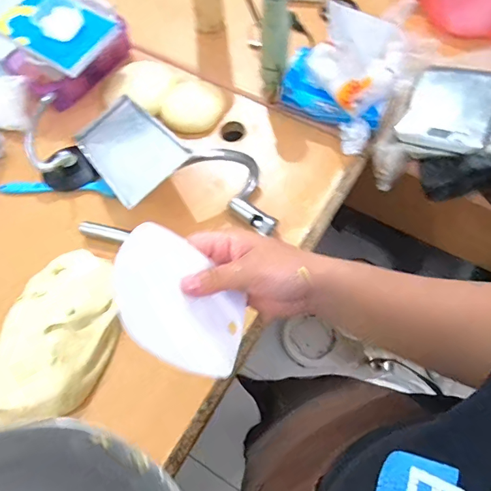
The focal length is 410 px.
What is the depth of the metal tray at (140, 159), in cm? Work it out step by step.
Endpoints: (100, 116), (159, 185)
Real span ≈ 15.4 cm
Span in pixels = sqrt((159 - 100)^2 + (185 - 116)^2) = 91 px
Distance = focal length * real span / span in pixels = 410 * 15.4 / 91 = 69.4 cm
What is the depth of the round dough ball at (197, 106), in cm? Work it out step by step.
Endpoints: (160, 107), (226, 107)
Real span ≈ 12.5 cm
Span in pixels = 226 - 160 = 66 px
Distance = focal length * real span / span in pixels = 410 * 12.5 / 66 = 77.7 cm
